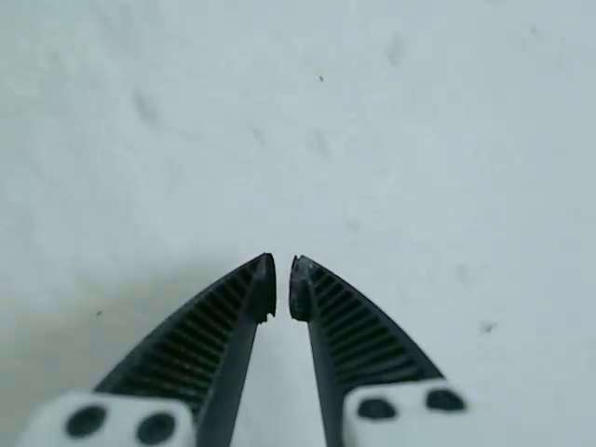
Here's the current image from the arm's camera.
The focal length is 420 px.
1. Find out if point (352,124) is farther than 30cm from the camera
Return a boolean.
False
